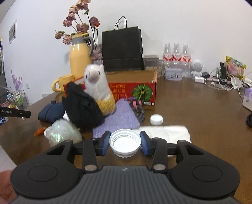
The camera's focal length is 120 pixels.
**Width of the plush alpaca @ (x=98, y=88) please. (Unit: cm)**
4.9 cm

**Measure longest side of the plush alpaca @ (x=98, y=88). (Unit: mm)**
119 mm

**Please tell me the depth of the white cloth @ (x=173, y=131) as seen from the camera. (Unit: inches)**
8.2 in

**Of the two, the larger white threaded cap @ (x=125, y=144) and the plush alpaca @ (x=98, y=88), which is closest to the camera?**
the larger white threaded cap

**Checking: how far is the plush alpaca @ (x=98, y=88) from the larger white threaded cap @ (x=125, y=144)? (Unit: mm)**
145 mm

